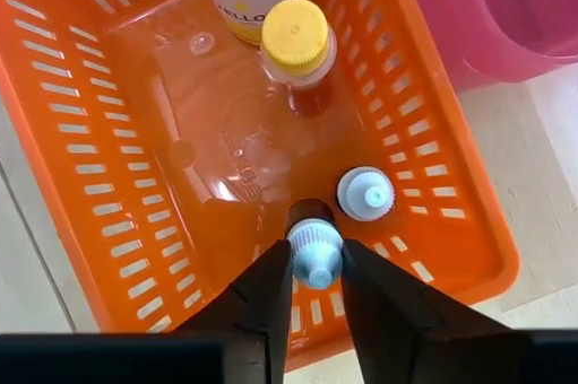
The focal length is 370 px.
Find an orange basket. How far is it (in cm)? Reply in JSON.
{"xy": [175, 157], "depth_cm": 15.6}
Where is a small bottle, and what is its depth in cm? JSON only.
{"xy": [296, 35], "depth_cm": 8.6}
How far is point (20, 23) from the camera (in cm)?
11.3
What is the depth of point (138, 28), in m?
0.154
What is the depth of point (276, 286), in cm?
7.6
